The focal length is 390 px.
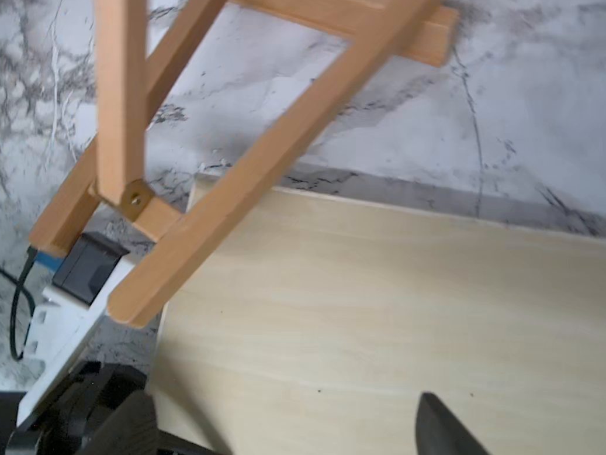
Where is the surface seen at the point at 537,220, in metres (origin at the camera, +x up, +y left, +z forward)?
(0.005, -0.132, 0.228)

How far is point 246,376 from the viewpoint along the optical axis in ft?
0.869

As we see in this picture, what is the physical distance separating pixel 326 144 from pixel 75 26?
1.040 feet

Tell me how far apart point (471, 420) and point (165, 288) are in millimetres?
174

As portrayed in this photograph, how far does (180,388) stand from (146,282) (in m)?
0.115

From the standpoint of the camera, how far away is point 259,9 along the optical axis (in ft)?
1.003

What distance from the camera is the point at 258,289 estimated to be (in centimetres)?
27.2

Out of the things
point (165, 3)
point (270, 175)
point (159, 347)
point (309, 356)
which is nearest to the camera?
point (270, 175)

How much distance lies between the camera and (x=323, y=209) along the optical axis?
0.268m

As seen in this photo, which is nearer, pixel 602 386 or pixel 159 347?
pixel 602 386

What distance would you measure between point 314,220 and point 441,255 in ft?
0.273

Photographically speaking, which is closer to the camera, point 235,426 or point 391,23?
point 391,23

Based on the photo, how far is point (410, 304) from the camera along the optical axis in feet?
0.789

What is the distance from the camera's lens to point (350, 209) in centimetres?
26.2

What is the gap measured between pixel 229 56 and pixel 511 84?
21.2 cm

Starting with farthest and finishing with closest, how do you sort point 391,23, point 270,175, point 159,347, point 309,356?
1. point 159,347
2. point 309,356
3. point 391,23
4. point 270,175

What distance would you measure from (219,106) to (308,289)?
15.8cm

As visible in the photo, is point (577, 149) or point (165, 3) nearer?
point (577, 149)

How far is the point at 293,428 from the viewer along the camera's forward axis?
0.820 ft

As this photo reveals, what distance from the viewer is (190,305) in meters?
0.288

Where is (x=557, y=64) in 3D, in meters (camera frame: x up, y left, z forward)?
(0.093, -0.153, 0.237)

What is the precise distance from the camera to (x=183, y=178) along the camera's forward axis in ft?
1.026

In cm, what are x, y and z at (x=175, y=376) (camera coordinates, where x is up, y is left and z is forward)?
(-9.7, 9.2, 28.3)
